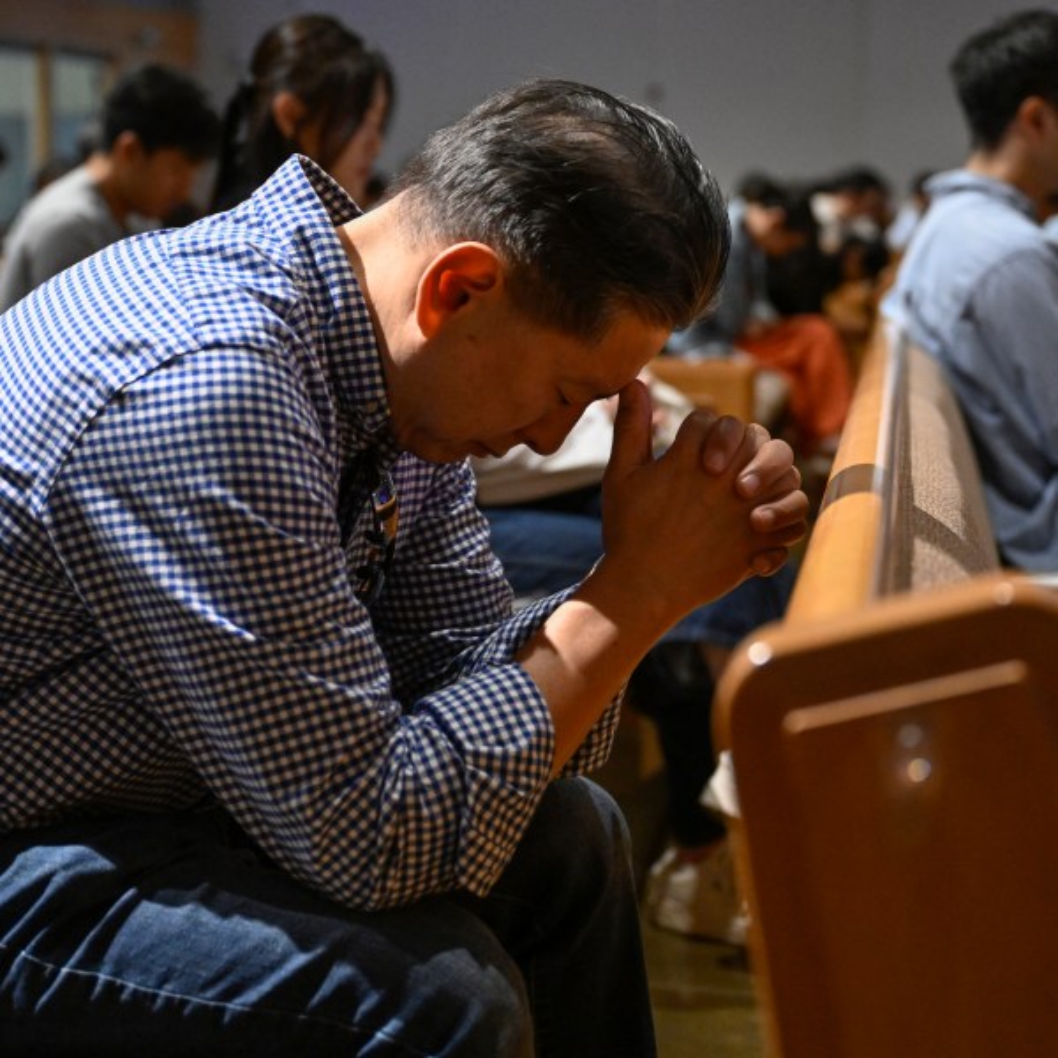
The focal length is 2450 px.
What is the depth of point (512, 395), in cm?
258.2
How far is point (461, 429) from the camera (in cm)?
261.5
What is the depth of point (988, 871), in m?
1.964
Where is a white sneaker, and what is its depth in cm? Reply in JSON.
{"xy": [697, 896], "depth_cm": 435.4}
